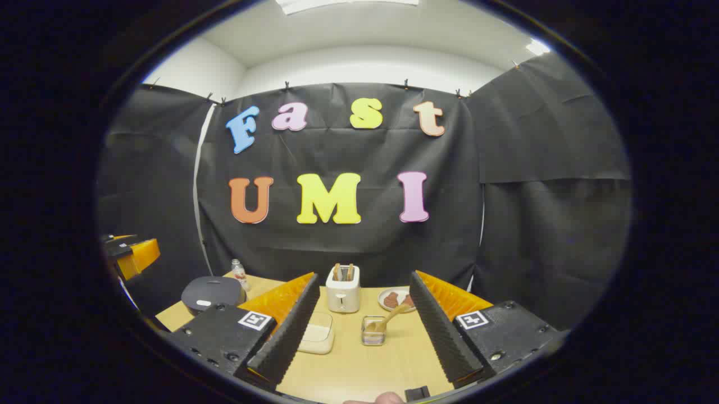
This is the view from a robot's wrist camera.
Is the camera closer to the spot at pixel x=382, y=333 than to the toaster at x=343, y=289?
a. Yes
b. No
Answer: a.
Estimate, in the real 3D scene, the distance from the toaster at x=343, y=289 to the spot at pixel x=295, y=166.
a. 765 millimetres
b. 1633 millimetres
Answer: a.
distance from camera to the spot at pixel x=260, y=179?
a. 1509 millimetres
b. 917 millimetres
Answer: b.
